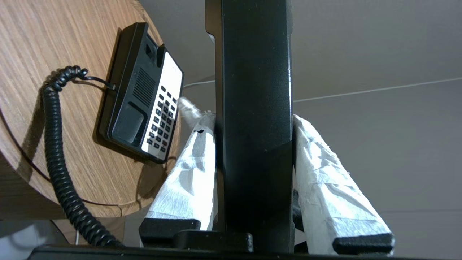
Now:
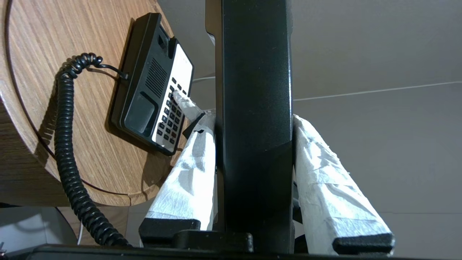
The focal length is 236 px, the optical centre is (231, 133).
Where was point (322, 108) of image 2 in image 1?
[315, 109]
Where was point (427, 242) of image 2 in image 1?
[422, 240]
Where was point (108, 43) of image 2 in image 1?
[95, 54]
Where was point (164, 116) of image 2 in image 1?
[153, 125]
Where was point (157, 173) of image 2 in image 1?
[149, 181]
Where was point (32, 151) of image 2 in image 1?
[15, 168]
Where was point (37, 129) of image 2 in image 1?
[20, 145]
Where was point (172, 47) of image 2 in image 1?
[160, 55]
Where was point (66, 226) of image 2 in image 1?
[60, 237]
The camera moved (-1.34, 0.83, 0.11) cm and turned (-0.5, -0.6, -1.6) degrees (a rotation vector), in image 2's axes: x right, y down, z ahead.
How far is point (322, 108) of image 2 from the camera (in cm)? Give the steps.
Match in image 1: (315, 109)
Lens distortion: small
With the camera's turn undone = (315, 109) rotated by (0.5, 0.6, 1.6) degrees = (319, 109)
Parallax in x = 319 − 322 = -3 px, too small to triangulate
Depth by eye ≈ 104.5 cm
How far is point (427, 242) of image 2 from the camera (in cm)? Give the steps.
Match in image 1: (422, 240)
Lens distortion: small
With the camera's turn undone = (422, 240) rotated by (0.5, 0.6, 1.6) degrees = (422, 244)
Parallax in x = 422 − 427 = -5 px, too small to triangulate
Depth by eye ≈ 78.7 cm
